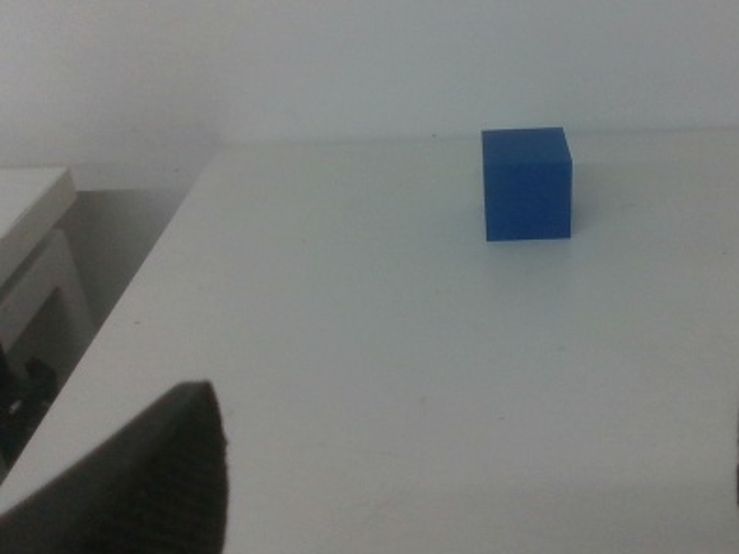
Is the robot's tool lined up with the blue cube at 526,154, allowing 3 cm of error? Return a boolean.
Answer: False
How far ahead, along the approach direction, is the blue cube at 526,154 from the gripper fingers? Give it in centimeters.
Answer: 37.0 cm
